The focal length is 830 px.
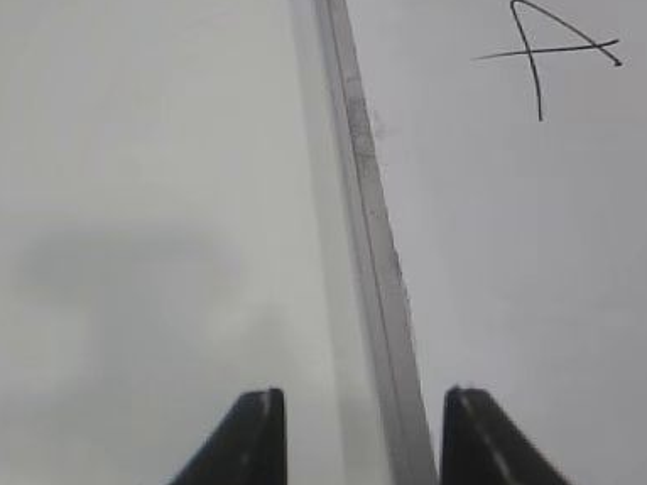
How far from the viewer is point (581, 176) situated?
44.5 centimetres

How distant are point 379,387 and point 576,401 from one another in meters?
0.087

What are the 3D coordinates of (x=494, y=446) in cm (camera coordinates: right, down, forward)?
(2.0, 2.4, 9.7)

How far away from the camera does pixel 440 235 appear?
0.426m

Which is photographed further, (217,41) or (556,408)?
(217,41)

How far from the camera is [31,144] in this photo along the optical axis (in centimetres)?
48.5

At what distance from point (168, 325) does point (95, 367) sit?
0.038 metres

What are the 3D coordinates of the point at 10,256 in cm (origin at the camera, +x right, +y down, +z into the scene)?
(-16.1, 0.7, 43.5)

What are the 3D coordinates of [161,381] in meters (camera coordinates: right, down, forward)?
(-0.074, 0.064, 0.386)

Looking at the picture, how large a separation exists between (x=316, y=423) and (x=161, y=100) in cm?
23.2

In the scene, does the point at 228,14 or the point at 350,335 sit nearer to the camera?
the point at 350,335

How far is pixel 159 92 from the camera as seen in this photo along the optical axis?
19.90 inches

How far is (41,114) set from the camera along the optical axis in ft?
1.636

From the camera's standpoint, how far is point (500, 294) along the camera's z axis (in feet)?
1.318

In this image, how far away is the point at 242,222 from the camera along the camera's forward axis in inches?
17.35

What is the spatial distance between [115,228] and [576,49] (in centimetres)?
29.5

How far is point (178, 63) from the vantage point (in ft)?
1.708

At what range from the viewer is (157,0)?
560 millimetres

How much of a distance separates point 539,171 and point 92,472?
27.1 cm

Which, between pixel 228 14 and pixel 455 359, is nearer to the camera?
pixel 455 359

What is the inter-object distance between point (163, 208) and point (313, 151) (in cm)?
8.9
